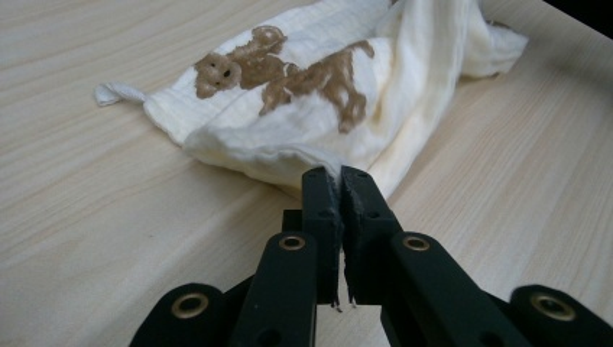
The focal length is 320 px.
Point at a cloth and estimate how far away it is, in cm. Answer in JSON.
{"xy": [323, 90], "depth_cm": 14.7}
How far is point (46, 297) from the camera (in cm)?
11.9
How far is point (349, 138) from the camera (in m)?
0.145
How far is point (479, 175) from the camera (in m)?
0.183
